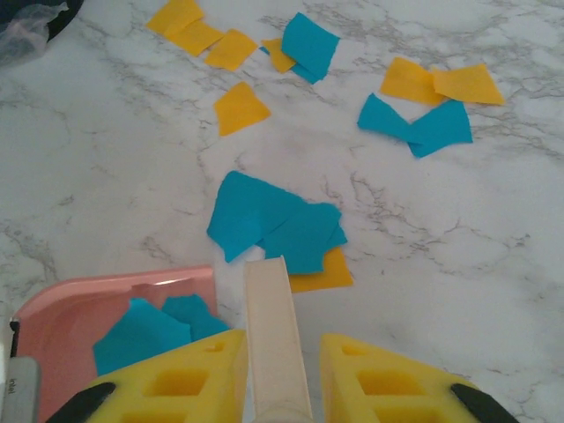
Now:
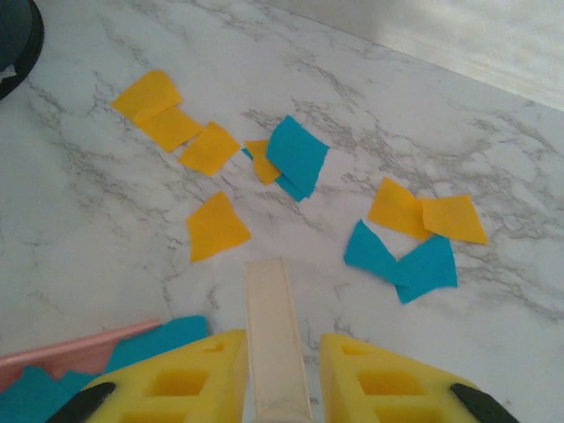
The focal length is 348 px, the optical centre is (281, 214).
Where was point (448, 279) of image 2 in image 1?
[463, 136]
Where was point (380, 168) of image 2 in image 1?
[390, 50]
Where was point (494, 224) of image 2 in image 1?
[512, 87]
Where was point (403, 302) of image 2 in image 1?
[417, 157]
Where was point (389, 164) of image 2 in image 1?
[399, 46]
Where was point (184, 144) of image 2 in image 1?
[208, 49]
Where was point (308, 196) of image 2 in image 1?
[322, 79]
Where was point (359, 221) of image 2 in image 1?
[371, 95]
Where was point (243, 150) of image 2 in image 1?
[261, 48]
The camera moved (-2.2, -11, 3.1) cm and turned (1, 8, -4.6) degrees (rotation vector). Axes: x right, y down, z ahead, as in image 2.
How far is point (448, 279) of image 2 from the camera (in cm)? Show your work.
Same point in image 1: (463, 136)
Lens distortion: small
With the camera's turn undone = (463, 136) rotated by (-1, -8, 4.6) degrees = (409, 159)
Shift in y = 159 − 279 = -120 px
Pixels from centre = 159 − 214 = -55 px
Depth = (focal length × move down − pixels from centre × move ahead) / shift = (348 × (-11) − (-55) × 3.1) / (-120) = (-3828 − (-170.5)) / (-120) = -3657.5 / (-120) = 30.5 cm
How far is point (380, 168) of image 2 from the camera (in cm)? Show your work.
Same point in image 1: (390, 50)
Lens distortion: small
With the camera's turn undone = (390, 50) rotated by (-1, -8, 4.6) degrees = (350, 70)
Shift in y = 70 − 168 = -98 px
Pixels from centre = 70 − 214 = -144 px
Depth = (focal length × move down − pixels from centre × move ahead) / shift = (348 × (-11) − (-144) × 3.1) / (-98) = (-3828 − (-446.4)) / (-98) = -3381.6 / (-98) = 34.5 cm
